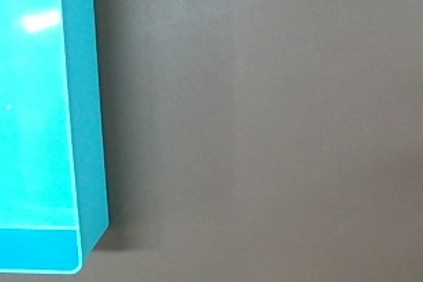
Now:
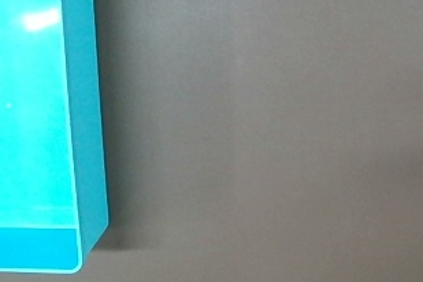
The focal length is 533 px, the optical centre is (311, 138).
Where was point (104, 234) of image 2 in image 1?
[104, 235]
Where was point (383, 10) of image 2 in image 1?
[383, 11]
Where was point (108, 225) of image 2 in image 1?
[108, 226]
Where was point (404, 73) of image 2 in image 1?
[403, 74]
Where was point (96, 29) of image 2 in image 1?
[96, 30]
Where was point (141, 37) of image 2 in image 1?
[141, 38]
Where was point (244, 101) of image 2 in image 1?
[244, 102]
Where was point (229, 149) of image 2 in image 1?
[229, 150]
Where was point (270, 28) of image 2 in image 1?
[269, 29]
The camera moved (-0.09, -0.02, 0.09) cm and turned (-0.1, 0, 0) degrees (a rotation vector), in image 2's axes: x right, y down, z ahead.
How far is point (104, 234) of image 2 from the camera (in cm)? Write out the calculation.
Same point in image 1: (104, 235)
Lens distortion: small
Without the rotation = (104, 235) rotated by (0.1, 0, 0) degrees = (104, 234)
Parallax in x = 104 - 104 = 0 px, too small to triangulate
Depth by eye ≈ 64.9 cm
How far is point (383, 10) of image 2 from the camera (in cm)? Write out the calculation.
Same point in image 1: (383, 11)
Lens distortion: small
Without the rotation = (383, 11) rotated by (0.1, 0, 0) degrees = (383, 10)
Parallax in x = 383 - 383 = 0 px, too small to triangulate
Depth by eye ≈ 59.3 cm
